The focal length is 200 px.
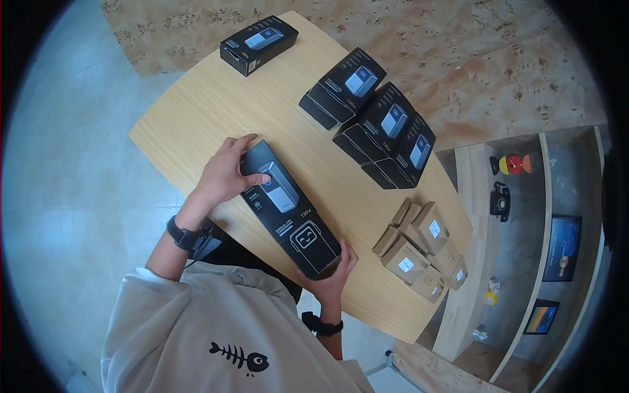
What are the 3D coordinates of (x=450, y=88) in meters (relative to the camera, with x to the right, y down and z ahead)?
(0.949, -0.756, 0.964)

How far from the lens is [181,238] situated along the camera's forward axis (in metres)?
0.270

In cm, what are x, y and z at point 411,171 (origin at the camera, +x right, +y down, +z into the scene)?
(23.2, -6.6, 41.6)

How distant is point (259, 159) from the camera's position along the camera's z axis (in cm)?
37.2

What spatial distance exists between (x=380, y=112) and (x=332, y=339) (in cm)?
54.7

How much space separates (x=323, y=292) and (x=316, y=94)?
43.0cm

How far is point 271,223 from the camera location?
37.6 centimetres

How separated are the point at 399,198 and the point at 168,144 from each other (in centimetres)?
63.0

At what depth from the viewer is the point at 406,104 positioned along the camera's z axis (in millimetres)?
422

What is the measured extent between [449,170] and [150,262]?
1544 mm

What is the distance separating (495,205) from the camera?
2.686ft

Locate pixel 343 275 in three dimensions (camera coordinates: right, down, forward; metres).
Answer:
(0.073, 0.164, 0.417)

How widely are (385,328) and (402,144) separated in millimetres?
603

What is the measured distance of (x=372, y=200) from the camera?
1.723 ft

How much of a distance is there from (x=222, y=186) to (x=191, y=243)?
4.59 inches

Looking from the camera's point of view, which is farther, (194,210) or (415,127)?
(415,127)

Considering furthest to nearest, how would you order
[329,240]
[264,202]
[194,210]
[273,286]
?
[273,286] → [329,240] → [264,202] → [194,210]

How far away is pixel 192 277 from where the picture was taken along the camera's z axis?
1.248 feet

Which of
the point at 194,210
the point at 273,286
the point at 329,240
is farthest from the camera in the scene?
the point at 273,286

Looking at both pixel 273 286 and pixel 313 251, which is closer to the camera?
pixel 313 251

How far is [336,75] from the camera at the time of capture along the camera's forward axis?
1.165ft

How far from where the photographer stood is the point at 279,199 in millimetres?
379
